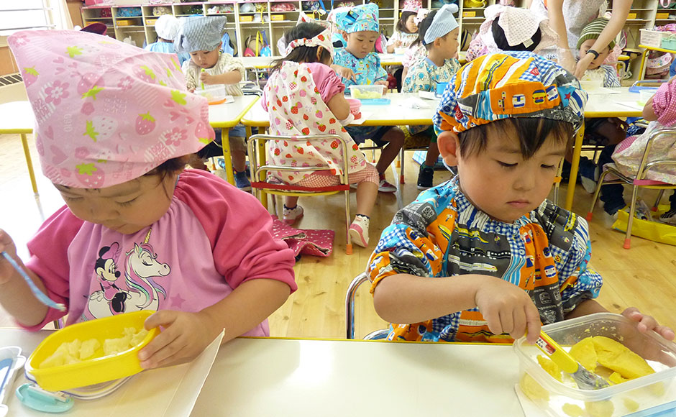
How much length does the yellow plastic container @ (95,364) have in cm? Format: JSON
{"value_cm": 14.8}
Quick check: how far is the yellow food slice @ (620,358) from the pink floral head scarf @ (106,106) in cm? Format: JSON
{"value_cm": 67.6}
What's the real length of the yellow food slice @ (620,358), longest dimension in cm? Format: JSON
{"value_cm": 8.4}
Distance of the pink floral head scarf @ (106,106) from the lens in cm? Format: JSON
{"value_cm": 67.2}
